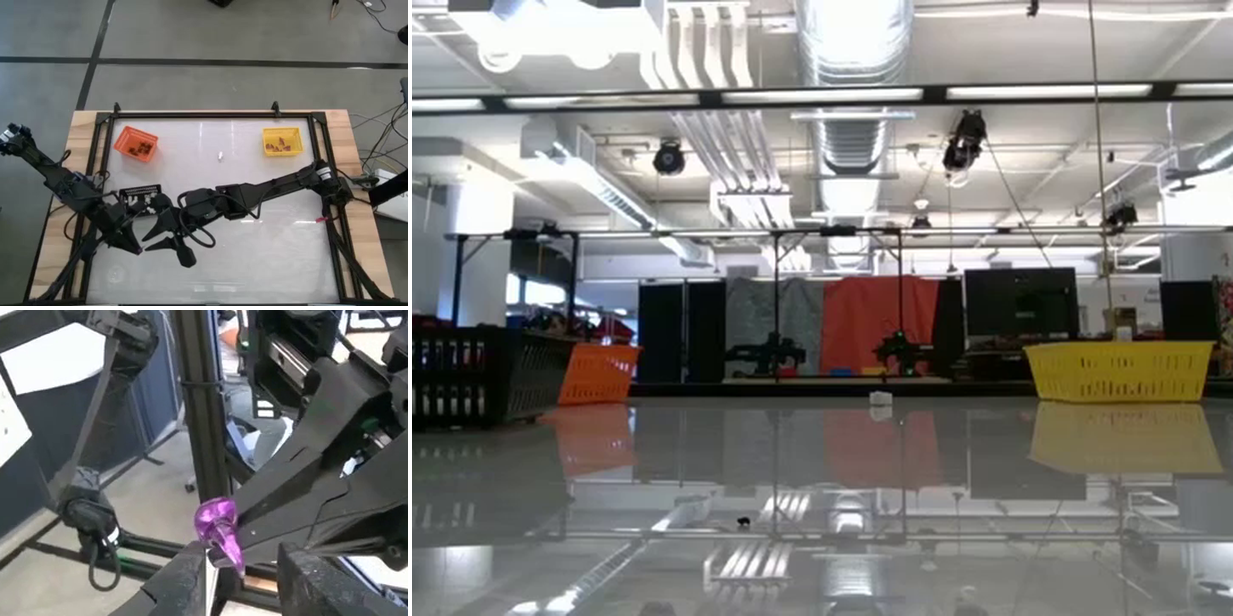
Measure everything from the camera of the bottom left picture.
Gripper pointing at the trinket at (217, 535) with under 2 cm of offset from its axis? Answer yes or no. yes
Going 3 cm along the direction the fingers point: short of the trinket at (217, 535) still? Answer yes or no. no
